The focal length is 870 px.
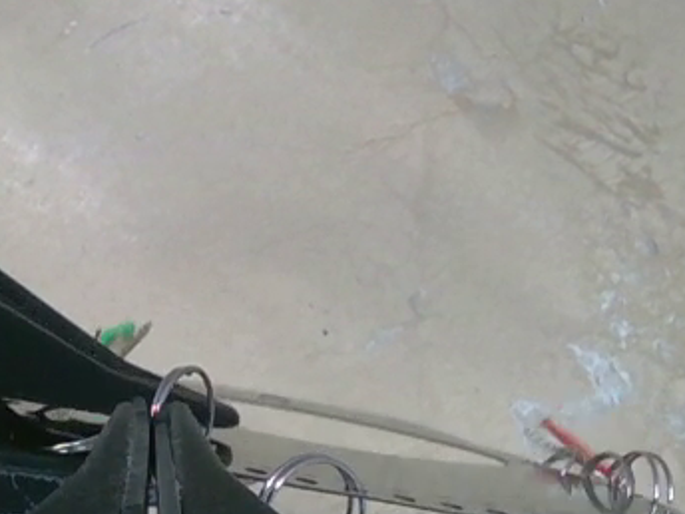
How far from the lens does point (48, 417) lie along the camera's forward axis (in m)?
0.158

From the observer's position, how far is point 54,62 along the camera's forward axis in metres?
0.426

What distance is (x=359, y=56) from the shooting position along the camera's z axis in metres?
0.440

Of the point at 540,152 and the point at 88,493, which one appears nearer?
the point at 88,493

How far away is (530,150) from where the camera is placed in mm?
440

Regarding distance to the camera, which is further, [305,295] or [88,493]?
[305,295]

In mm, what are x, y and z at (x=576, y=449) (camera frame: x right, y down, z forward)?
(103, 87, 422)

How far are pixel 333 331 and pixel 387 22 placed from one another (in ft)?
0.513

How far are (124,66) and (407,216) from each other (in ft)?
0.525

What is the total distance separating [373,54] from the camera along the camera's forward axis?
17.34 inches

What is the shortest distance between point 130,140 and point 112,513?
358 millimetres

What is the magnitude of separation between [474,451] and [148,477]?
1.080 feet

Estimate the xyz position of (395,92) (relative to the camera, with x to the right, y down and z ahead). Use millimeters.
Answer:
(24, -81, 439)

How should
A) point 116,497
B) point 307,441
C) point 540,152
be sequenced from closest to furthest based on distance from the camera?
point 116,497 < point 307,441 < point 540,152

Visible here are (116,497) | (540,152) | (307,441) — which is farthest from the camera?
(540,152)

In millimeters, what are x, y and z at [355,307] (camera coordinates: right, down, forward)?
(4, 24, 422)

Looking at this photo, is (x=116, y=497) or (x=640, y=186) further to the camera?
(x=640, y=186)

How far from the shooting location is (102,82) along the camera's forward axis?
0.427 meters

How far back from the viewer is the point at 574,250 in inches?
17.13

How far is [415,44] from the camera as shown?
44.3cm

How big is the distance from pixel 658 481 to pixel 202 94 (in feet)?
0.910

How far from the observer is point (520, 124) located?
17.39 inches

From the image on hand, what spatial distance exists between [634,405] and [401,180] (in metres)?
0.146
